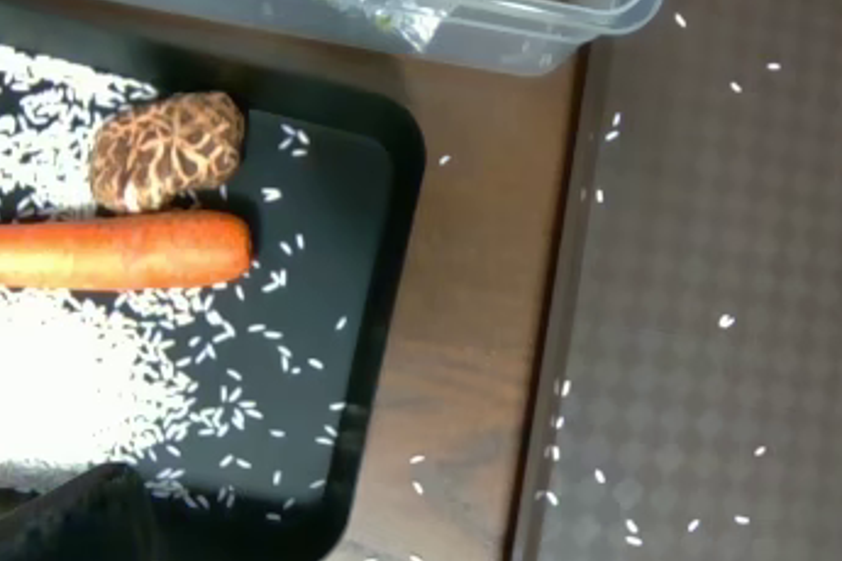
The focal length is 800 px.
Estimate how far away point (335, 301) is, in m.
0.334
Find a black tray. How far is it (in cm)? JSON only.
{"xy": [352, 186], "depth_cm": 34.0}
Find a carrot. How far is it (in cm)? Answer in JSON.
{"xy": [157, 252], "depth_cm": 30.0}
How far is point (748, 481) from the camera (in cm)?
36.9
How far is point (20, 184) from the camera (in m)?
0.312
